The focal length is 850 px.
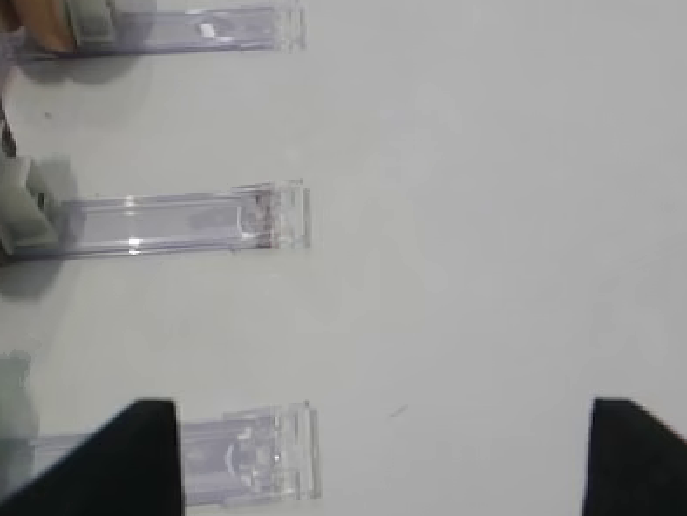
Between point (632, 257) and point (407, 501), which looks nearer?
point (407, 501)

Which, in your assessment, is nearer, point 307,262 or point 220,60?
point 307,262

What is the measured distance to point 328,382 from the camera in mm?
363

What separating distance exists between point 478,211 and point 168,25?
0.228 metres

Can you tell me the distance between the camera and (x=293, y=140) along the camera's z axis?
45.6 cm

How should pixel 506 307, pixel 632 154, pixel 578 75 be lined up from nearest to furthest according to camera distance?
pixel 506 307 < pixel 632 154 < pixel 578 75

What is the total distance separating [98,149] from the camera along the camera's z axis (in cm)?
45.7

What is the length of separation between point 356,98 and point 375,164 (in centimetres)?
5.2

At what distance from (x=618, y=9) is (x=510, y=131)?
128 millimetres

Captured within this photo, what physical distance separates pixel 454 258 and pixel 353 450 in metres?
0.109

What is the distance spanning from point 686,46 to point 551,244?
0.572 feet

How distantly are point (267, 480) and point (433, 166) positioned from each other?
0.613ft

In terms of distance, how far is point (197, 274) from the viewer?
40.2 centimetres

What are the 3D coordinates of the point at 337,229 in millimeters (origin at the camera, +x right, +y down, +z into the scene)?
(-3, -14, 416)

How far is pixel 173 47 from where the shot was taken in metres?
0.506

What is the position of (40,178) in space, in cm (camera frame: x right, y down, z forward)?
(-13.9, -3.6, 40.2)

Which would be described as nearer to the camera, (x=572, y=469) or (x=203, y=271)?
(x=572, y=469)

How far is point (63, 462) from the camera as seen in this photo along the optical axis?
0.099 meters

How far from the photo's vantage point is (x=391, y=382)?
1.188 ft

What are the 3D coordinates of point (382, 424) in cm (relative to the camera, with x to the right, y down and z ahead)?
(1.6, 6.9, 35.0)

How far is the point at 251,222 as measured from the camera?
0.422 metres

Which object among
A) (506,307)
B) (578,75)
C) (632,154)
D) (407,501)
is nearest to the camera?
(407,501)

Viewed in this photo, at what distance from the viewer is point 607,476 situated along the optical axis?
109 mm
